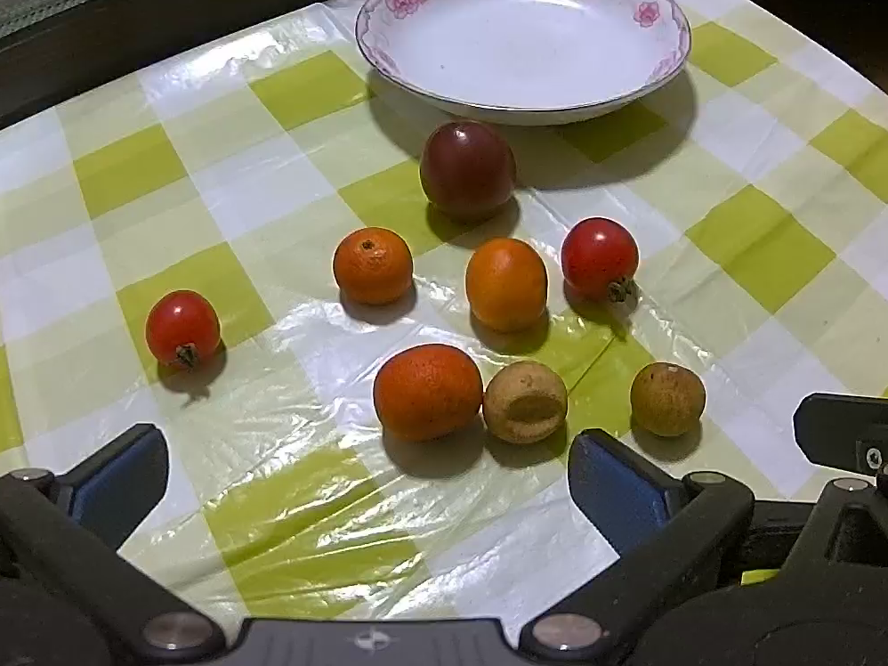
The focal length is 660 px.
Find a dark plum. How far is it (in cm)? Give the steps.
Location: (468, 170)
Endpoints: (468, 122), (468, 223)
Apparent size = 223 - 122 = 101 px
Physical size ~ 4.3 cm
Distance from the camera = focal length * physical size / apparent size = 660 * 4.3 / 101 = 28.1 cm
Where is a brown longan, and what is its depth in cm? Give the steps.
Location: (526, 403)
Endpoints: (525, 361), (525, 445)
Apparent size = 445 - 361 = 84 px
Physical size ~ 2.8 cm
Distance from the camera = focal length * physical size / apparent size = 660 * 2.8 / 84 = 22.0 cm
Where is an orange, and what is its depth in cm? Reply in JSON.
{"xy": [428, 393], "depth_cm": 20.6}
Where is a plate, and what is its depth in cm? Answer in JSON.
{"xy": [659, 14], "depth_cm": 33.6}
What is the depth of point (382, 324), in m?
0.259
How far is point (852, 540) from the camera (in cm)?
6.8
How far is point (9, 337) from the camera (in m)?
0.268
